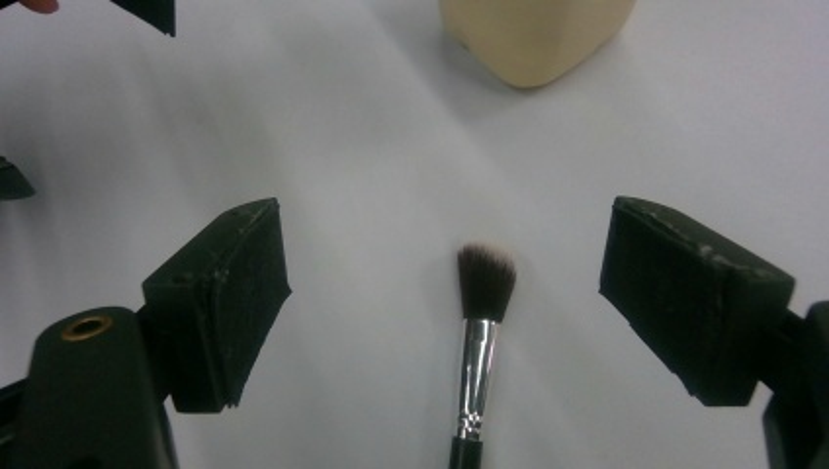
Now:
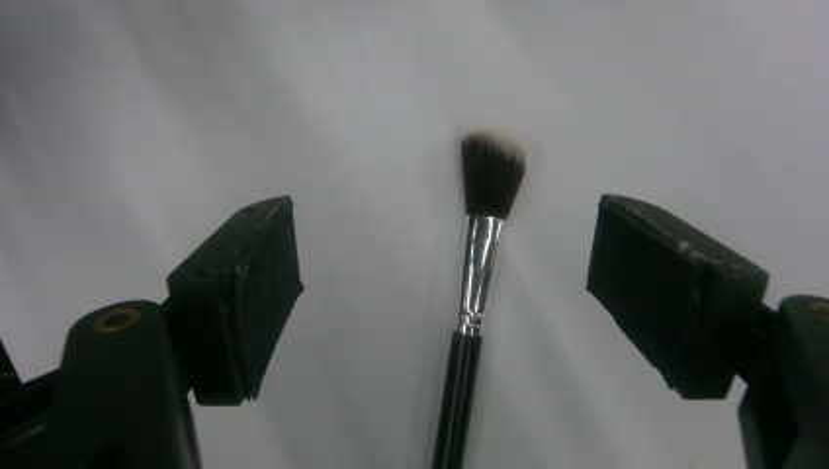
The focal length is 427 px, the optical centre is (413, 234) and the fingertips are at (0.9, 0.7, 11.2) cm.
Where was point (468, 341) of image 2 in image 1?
[468, 446]
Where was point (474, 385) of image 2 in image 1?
out of view
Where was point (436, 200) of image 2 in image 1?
[434, 306]
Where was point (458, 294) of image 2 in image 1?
[457, 397]
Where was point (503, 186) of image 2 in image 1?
[496, 291]
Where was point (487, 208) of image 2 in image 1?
[483, 310]
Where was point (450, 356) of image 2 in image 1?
[450, 463]
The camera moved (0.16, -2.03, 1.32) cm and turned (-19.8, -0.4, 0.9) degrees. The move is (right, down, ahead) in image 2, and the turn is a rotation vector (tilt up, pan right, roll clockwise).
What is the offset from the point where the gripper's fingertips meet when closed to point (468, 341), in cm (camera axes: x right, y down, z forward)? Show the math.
In image 1: (468, 446)
Lens distortion: small
Without the rotation = (468, 446) rotated by (19.8, 0.4, -0.9) degrees = (467, 283)
Parallax in y = 283 - 341 = -58 px
Pixels from centre = 283 - 234 = 49 px
Depth = (focal length × move down - pixels from centre × move ahead) / parallax = (427 × (-2.03) - 49 × 1.32) / (-58) = (-866.81 - 64.68) / (-58) = -931.49 / (-58) = 16.1 cm
Right of the camera = (x - centre x) × depth / focal length = (468 - 413) × 16.1 / 427 = 2.1 cm
Down from the camera = (y - centre y) × depth / focal length = (341 - 234) × 16.1 / 427 = 4.0 cm
From the fingertips = (right, down, depth) - fingertips = (2.1, 4.0, 16.1) - (0.9, 0.7, 11.2) = (1.2, 3.3, 4.9) cm
Is that point where the fingertips would close? no
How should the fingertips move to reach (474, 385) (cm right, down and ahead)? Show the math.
In image 1: out of view, so can't triangulate
Estimated depth ≈ 16.3 cm
Right of the camera = (x - centre x) × depth / focal length = (474 - 413) × 16.3 / 427 = 2.3 cm
Down from the camera = (y - centre y) × depth / focal length = (385 - 234) × 16.3 / 427 = 5.8 cm
From the fingertips = (right, down, depth) - fingertips = (2.3, 5.8, 16.3) - (0.9, 0.7, 11.2) = (1.4, 5.1, 5.1) cm
Is that point where the fingertips would close? no
